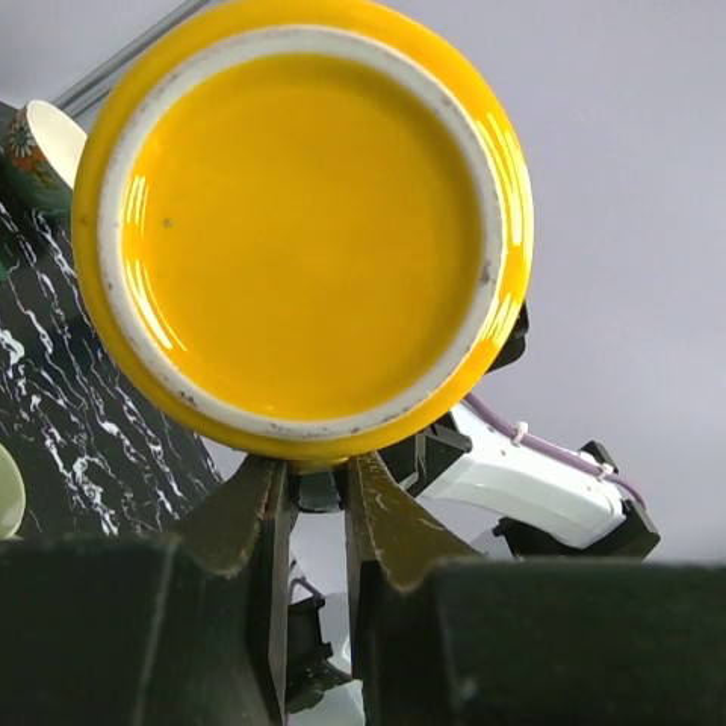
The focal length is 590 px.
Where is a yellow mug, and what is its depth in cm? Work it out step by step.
Pixel: (301, 218)
Edge pixels: (73, 229), (531, 229)
Size in the image = 531 − 73 = 458 px
True size ≈ 8.0 cm
Distance = focal length × true size ÷ size in the image = 590 × 8.0 ÷ 458 = 10.3 cm
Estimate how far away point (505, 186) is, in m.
0.100
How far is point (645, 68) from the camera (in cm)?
72.3
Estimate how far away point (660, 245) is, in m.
0.751
